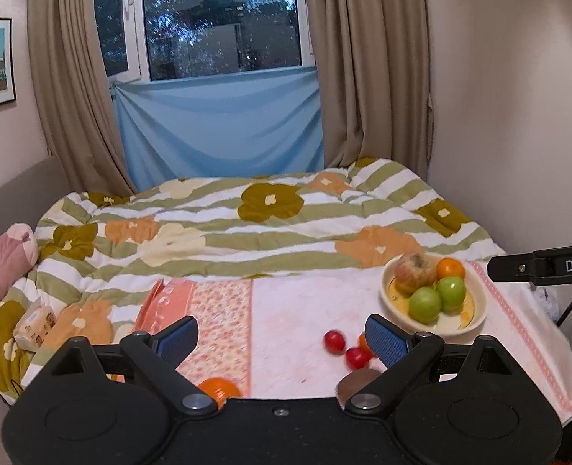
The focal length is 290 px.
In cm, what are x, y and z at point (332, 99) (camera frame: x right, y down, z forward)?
(22.8, -65.9, 129.4)

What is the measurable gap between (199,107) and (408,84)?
114.9 cm

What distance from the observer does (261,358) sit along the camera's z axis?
369mm

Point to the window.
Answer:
(222, 30)

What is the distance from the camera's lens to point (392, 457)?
0.04 metres

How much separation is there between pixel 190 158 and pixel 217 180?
1.329 ft

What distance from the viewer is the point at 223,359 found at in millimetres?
369

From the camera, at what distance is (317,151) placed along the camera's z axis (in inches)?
64.56

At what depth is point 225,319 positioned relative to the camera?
437mm

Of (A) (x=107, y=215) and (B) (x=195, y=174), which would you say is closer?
(A) (x=107, y=215)

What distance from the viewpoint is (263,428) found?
50 mm

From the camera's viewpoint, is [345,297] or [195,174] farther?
[195,174]

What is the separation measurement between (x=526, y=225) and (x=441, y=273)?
2.613 feet

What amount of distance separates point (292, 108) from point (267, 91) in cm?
16.6

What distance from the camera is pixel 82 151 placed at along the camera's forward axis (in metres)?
1.25

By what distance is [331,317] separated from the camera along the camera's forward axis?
42.7 cm

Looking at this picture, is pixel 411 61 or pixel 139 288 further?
pixel 411 61

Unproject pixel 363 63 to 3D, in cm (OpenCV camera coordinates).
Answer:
(36.6, -81.0, 115.6)
